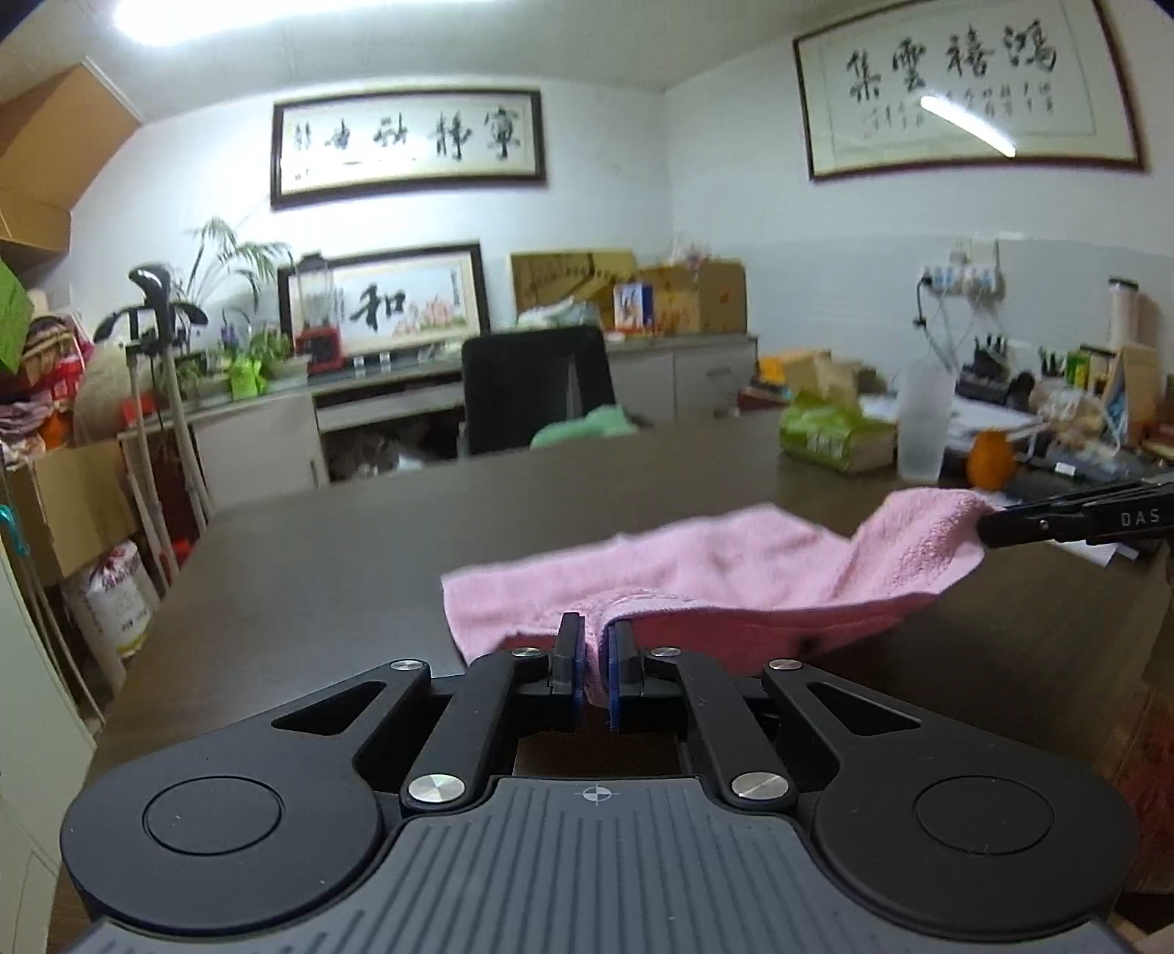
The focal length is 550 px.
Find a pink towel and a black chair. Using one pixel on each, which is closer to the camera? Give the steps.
Pink towel: pixel (705, 566), depth ~ 38.7 cm
Black chair: pixel (536, 386), depth ~ 161.2 cm
Comparison: 38.7 < 161.2
Closer: pink towel
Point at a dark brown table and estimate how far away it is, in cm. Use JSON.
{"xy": [331, 573], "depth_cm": 45.7}
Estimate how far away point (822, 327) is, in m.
1.814
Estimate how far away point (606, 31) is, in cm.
157.8
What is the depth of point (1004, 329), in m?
1.143
